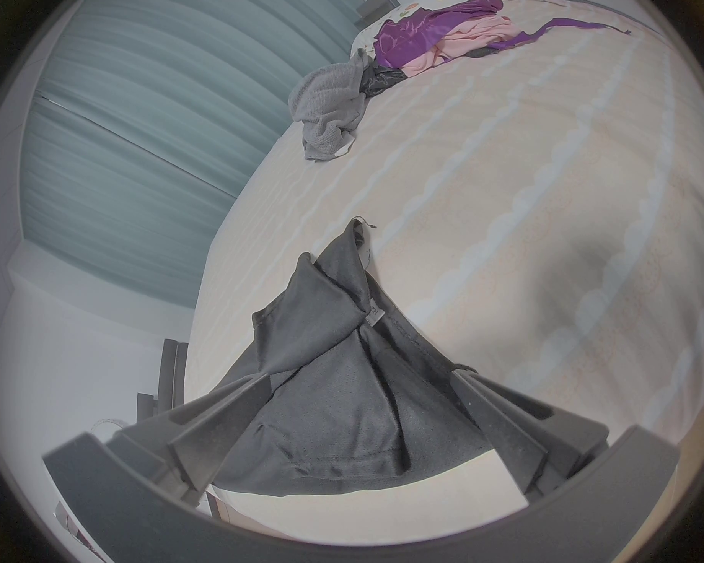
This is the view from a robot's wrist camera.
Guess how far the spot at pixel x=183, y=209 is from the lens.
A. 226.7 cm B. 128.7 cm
B. 128.7 cm
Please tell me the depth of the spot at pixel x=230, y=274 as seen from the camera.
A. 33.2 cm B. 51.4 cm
B. 51.4 cm
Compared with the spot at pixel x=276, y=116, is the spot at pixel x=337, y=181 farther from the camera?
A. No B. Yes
A. No
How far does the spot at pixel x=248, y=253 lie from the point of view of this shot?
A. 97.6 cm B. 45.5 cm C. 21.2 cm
B. 45.5 cm
